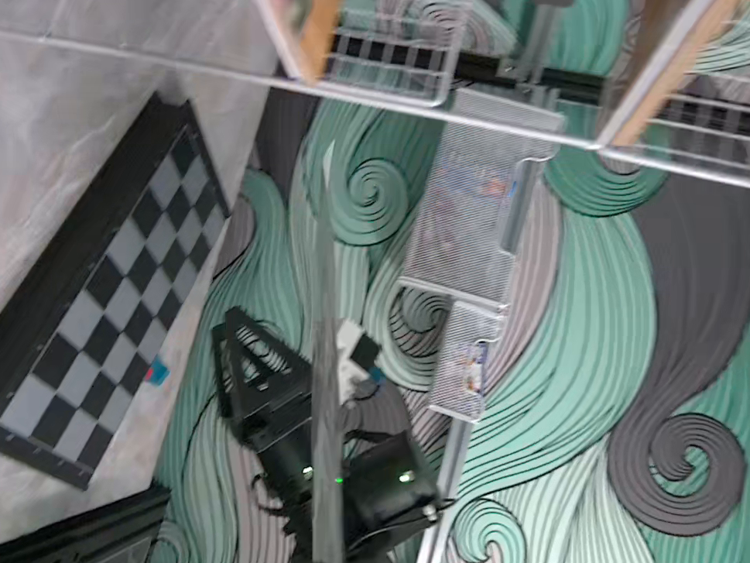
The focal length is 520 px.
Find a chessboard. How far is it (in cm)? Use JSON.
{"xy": [95, 303], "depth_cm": 48.7}
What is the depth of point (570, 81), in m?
0.79
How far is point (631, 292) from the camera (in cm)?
75.6
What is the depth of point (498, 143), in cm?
75.4
